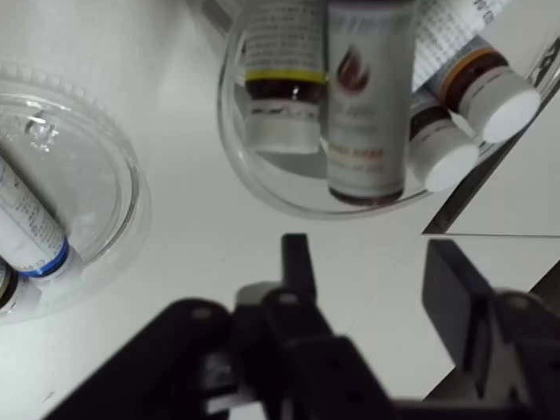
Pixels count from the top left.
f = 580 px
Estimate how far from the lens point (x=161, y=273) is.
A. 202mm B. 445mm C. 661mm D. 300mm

D

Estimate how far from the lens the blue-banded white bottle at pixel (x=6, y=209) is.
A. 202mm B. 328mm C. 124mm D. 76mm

A

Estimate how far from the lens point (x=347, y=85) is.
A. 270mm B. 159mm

B

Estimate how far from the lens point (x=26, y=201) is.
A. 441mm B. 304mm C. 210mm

C

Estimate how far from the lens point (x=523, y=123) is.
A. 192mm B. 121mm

A

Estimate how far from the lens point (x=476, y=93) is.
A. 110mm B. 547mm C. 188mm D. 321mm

C

